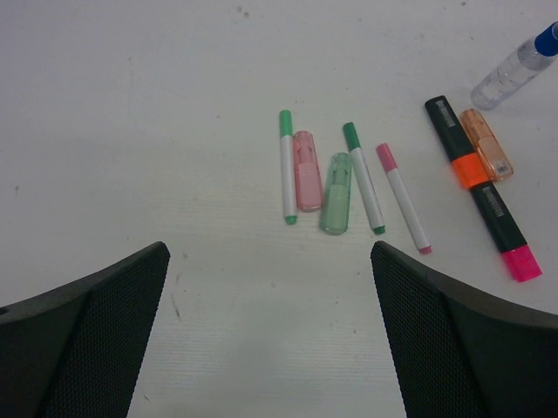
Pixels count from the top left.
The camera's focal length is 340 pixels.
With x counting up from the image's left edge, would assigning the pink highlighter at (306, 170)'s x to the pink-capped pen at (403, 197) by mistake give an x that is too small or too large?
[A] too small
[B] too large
A
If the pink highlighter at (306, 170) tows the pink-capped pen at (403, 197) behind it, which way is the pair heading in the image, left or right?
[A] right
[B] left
B
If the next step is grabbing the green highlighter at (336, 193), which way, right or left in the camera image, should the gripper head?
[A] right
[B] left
A
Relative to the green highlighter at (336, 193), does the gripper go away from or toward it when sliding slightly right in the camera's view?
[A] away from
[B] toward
B
